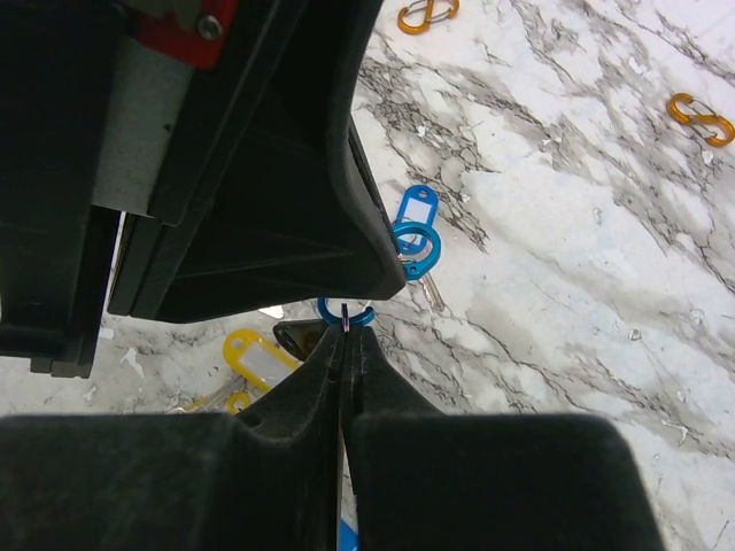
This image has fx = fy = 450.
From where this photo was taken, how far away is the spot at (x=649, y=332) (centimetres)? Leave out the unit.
27.0
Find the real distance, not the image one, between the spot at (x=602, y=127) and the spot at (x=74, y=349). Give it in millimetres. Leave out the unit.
340
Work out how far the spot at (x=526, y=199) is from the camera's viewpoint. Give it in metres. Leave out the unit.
0.292
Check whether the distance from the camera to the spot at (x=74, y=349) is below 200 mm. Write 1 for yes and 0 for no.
1
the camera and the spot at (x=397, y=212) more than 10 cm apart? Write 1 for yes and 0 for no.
1
